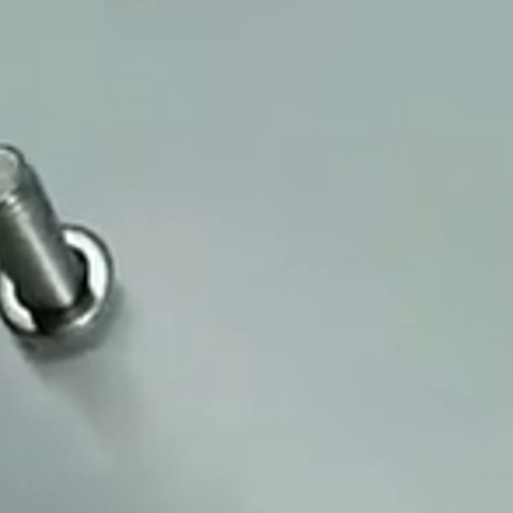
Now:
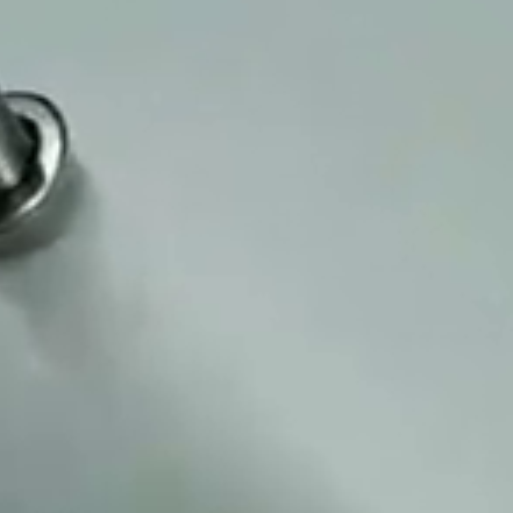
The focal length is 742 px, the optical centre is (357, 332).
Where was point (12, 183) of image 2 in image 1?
[68, 302]
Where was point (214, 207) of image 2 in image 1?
[233, 323]
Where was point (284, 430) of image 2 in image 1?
[296, 503]
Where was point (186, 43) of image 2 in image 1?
[203, 179]
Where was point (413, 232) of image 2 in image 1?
[395, 342]
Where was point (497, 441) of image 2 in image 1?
[465, 507]
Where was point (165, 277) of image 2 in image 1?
[196, 380]
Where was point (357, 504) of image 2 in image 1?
out of view
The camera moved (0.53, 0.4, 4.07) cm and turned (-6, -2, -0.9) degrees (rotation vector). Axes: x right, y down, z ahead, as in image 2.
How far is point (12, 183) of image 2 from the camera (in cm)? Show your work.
Match in image 1: (68, 302)
Lens distortion: too large to triangulate
Depth by eye ~ 14.5 cm
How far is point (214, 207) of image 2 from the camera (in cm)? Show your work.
Match in image 1: (233, 323)
Lens distortion: small
Without the rotation = (233, 323) rotated by (6, 2, 0.9) degrees = (260, 243)
Disparity in x = 260 - 214 = 46 px
Pixels from centre = 260 - 357 = -97 px
Depth = (focal length * move right - pixels from centre * move ahead) / disparity = (742 * 0.53 - (-97) * 4.07) / 46 = (393.26 - (-394.79)) / 46 = 788.05 / 46 = 17.1 cm
